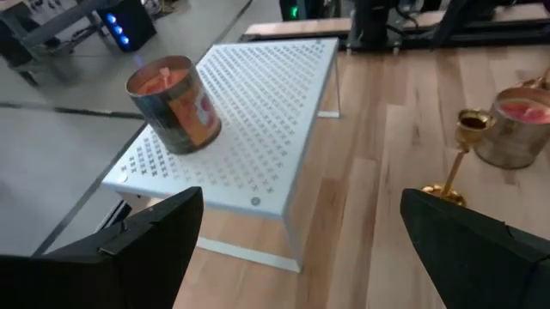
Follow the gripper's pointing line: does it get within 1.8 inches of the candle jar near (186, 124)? no
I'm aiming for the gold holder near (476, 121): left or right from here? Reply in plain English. The gold holder near (476, 121) lies to the gripper's right.
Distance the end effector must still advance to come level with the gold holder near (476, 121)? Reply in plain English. Ignoring sideways offset, the gold holder near (476, 121) is ahead of the fingertips along the gripper's pointing direction by 7.0 inches.
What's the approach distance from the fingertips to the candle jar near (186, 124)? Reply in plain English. In the gripper's forward direction, the gap from the tips to the candle jar near (186, 124) measures 7.8 inches.
